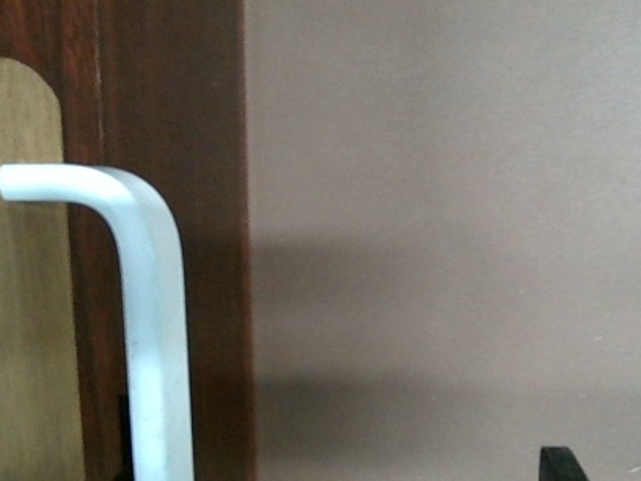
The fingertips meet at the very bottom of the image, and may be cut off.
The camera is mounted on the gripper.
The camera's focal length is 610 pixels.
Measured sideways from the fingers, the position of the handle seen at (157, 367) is 37 millimeters left.
